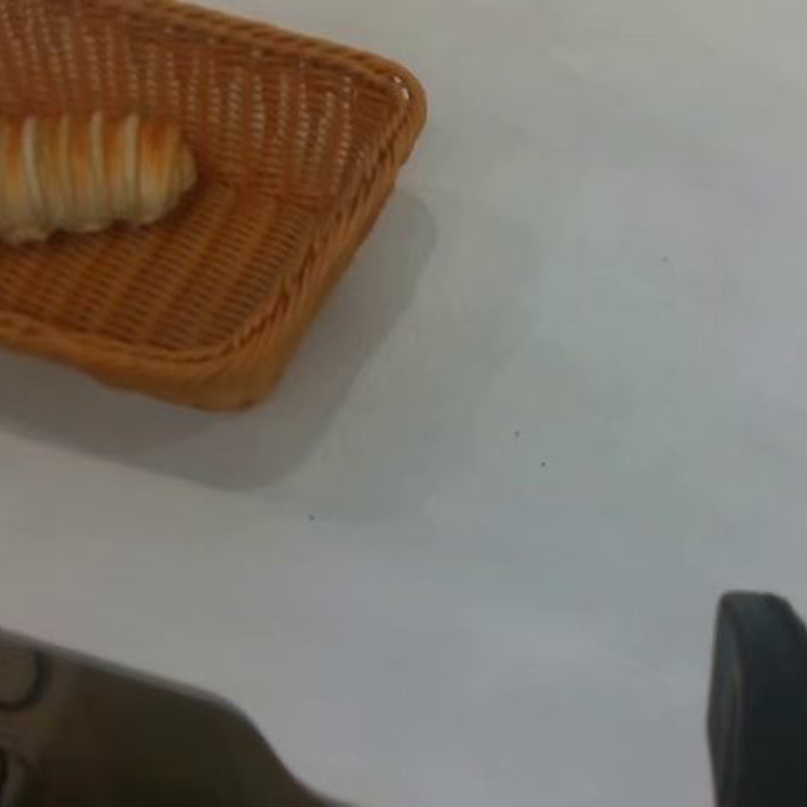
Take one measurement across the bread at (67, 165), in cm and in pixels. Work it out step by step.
Actual span ~ 5.4 cm
Opposite edges: (62, 116), (74, 231)
Span in the image = sqrt((74 - 62)**2 + (231 - 116)**2) = 116 px
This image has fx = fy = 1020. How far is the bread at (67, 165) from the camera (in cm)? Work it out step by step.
Depth = focal length * actual span / span in the image = 1020 * 5.4 / 116 = 47.5 cm
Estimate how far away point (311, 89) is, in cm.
49.5
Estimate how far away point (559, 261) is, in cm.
53.2
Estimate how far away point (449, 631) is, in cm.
42.9
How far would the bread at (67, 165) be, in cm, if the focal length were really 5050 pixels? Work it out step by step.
Depth = focal length * actual span / span in the image = 5050 * 5.4 / 116 = 235.1 cm
